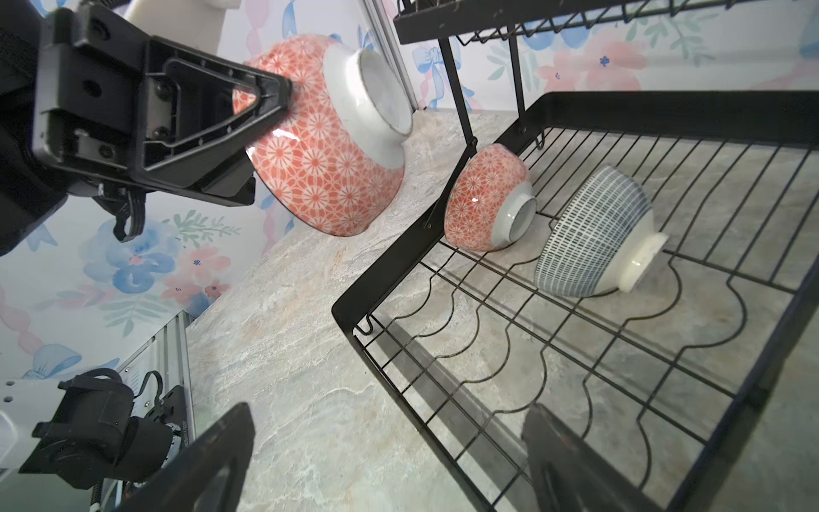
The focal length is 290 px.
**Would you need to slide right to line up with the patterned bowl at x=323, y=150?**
No.

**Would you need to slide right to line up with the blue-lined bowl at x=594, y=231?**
Yes.

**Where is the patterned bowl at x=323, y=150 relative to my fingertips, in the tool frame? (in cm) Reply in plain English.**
In the gripper's own frame, the offset from the fingertips to the patterned bowl at x=323, y=150 is 3.5cm to the left, 6.8cm up and 8.5cm forward.

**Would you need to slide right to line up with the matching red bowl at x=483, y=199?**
Yes.

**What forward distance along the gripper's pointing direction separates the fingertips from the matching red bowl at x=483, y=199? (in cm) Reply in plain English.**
Measured along the approach axis, the fingertips are short of the matching red bowl at x=483, y=199 by 21.5cm.

